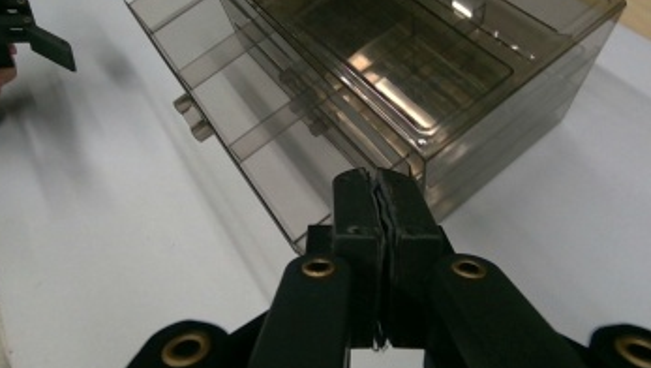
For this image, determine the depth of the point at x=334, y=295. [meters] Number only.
0.065
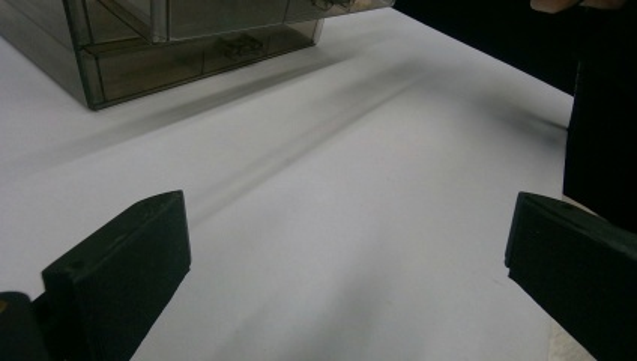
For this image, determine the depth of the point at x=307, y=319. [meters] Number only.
0.142
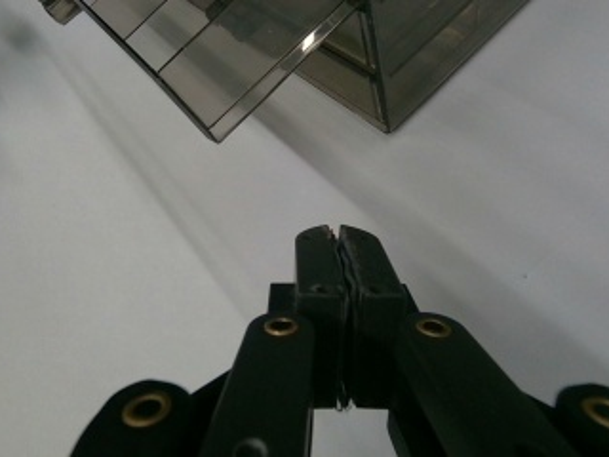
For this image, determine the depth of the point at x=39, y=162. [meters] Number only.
0.265
